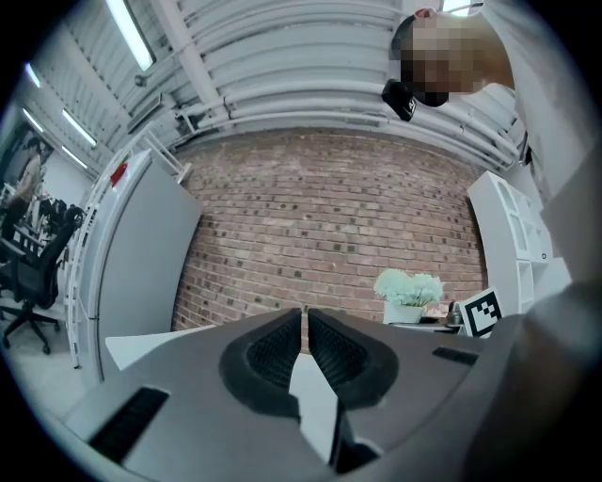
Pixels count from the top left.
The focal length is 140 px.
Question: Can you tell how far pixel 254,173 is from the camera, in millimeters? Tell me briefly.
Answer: Somewhere near 1042 mm.

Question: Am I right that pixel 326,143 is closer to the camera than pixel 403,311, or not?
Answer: no

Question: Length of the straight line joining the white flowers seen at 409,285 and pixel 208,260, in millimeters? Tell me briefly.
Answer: That's roughly 1024 mm.

